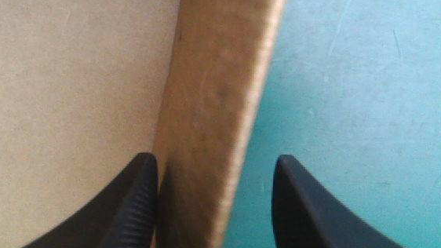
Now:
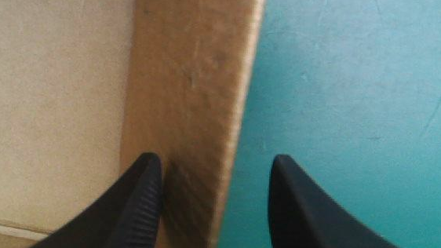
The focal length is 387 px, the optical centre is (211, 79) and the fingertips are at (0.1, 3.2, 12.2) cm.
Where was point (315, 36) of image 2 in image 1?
[325, 67]
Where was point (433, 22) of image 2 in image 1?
out of view
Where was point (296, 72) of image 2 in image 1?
[302, 106]
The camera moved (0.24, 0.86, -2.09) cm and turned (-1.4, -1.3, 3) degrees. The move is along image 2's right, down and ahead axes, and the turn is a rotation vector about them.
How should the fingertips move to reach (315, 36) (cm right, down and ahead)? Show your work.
Same point in image 1: (325, 67)
Lens distortion: small
Without the rotation = (325, 67) rotated by (1.4, 1.3, -3) degrees = (334, 51)
Parallax in x = 334 − 315 = 19 px
Pixels from centre = 334 − 211 = 123 px
Depth = (focal length × move right − pixels from centre × move ahead) / parallax = (387 × 0.24 − 123 × (-2.09)) / 19 = (92.88 − (-257.07)) / 19 = 349.95 / 19 = 18.4 cm
Right of the camera = (x − centre x) × depth / focal length = (315 − 211) × 18.4 / 387 = 4.9 cm
Down from the camera = (y − centre y) × depth / focal length = (36 − 79) × 18.4 / 387 = -2.0 cm
Offset = (right, down, depth) − fingertips = (4.9, -2.0, 18.4) − (0.1, 3.2, 12.2) = (4.8, -5.2, 6.2) cm
Between the fingers? no
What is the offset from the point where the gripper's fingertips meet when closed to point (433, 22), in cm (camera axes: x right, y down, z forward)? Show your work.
Same point in image 1: out of view, so can't triangulate
Depth ≈ 18.4 cm
Right of the camera = (x − centre x) × depth / focal length = (433 − 211) × 18.4 / 387 = 10.6 cm
Down from the camera = (y − centre y) × depth / focal length = (22 − 79) × 18.4 / 387 = -2.7 cm
Offset = (right, down, depth) − fingertips = (10.6, -2.7, 18.4) − (0.1, 3.2, 12.2) = (10.5, -5.9, 6.2) cm
Between the fingers? no
